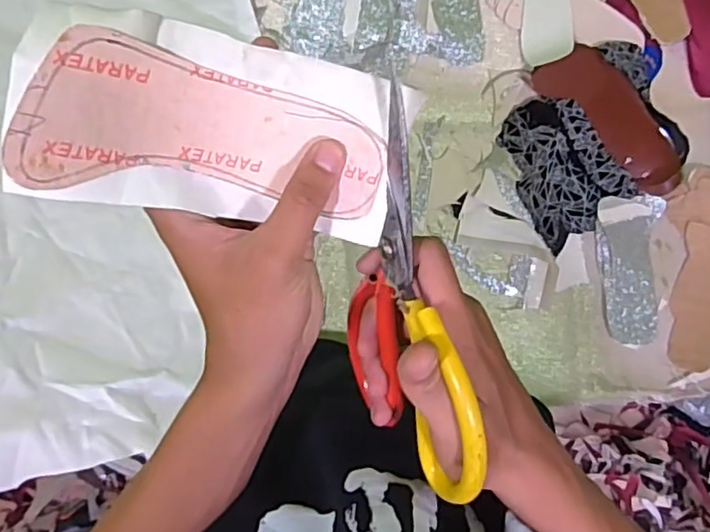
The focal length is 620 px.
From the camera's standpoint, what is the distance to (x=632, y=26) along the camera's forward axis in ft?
2.272

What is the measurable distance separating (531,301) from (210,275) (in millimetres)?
493

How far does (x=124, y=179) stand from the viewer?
0.289 metres

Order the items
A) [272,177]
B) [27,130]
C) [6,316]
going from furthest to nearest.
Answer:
[6,316] > [272,177] > [27,130]

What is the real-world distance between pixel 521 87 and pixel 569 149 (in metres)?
0.090

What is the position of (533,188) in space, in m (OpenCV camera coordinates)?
(0.206, -0.089, 0.697)

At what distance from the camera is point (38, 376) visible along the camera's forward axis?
2.264ft

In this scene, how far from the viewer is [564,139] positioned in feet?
2.249

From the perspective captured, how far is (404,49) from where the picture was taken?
692 millimetres

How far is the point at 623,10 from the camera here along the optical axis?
697 mm

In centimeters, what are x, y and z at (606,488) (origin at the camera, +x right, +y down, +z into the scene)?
(59.3, 51.7, 144.5)

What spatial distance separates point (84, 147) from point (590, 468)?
4.741 ft

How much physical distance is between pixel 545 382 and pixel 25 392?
1.844ft

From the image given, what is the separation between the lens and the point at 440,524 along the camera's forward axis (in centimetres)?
32.3

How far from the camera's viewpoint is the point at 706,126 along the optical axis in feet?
2.324

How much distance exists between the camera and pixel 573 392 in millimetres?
708

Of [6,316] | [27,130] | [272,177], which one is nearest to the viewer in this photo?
[27,130]

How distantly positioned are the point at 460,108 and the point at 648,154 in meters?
0.217

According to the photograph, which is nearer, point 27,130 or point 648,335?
point 27,130

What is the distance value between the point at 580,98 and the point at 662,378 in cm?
33.5

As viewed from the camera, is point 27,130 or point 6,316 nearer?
point 27,130

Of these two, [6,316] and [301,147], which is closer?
[301,147]

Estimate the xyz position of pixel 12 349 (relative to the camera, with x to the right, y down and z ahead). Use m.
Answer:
(-0.355, 0.086, 0.682)
